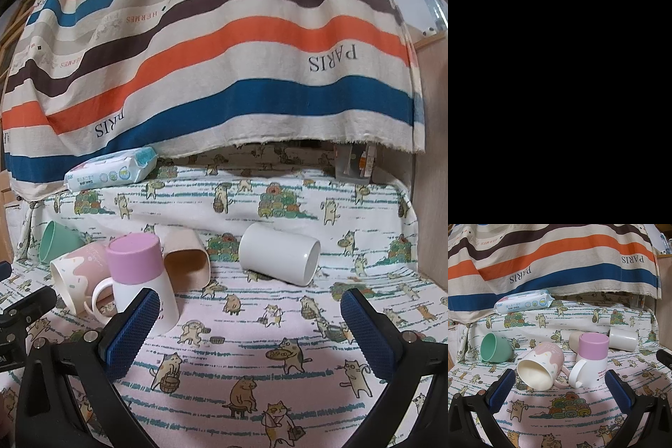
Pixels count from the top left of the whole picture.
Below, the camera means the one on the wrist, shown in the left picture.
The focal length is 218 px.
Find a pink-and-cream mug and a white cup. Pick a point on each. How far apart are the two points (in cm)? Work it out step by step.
Pink-and-cream mug: at (77, 271), depth ≈ 20.6 cm
White cup: at (279, 259), depth ≈ 31.4 cm
Difference in the image plane ≈ 26.1 cm
Depth difference = 31.4 - 20.6 = 10.8 cm
Total distance = √(difference in the image plane² + depth difference²) = √(26.1² + 10.8²) = 28.2 cm
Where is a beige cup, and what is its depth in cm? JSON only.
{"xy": [187, 260], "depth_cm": 35.6}
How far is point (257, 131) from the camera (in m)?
0.320
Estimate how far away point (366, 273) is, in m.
0.395
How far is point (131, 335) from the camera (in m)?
0.073
